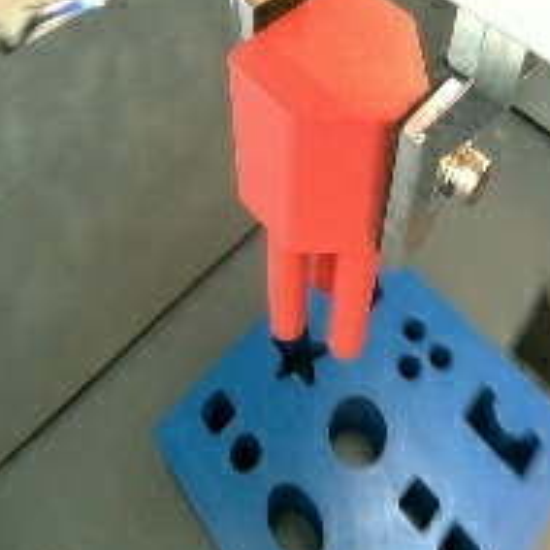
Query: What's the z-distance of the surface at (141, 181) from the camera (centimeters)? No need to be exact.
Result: Approximately 43 centimeters.
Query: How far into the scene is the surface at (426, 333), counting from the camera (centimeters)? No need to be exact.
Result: Approximately 37 centimeters.
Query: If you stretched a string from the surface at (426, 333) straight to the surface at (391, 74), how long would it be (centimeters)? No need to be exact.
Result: Approximately 27 centimeters.
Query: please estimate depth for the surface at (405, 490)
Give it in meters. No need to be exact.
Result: Approximately 0.33 meters.
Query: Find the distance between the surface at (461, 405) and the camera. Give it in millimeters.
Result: Approximately 338 millimeters.
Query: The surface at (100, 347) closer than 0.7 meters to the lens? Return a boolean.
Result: True
